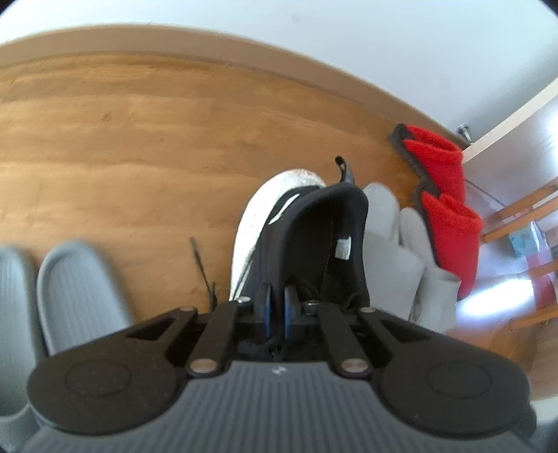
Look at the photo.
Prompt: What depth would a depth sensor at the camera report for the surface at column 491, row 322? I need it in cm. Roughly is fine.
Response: about 42 cm

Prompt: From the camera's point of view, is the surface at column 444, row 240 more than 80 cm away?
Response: no

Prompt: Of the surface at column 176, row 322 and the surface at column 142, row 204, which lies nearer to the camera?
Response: the surface at column 176, row 322

